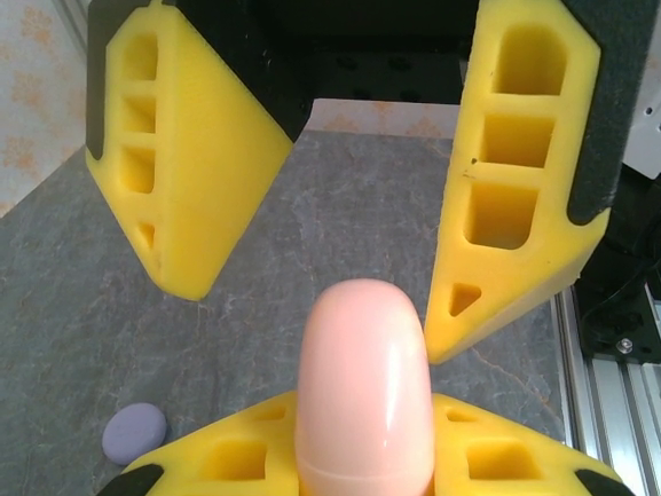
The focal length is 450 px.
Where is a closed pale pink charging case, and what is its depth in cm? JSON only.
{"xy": [364, 399], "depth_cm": 5.9}
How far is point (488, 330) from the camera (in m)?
0.083
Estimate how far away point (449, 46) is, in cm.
11.6
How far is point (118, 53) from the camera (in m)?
0.097
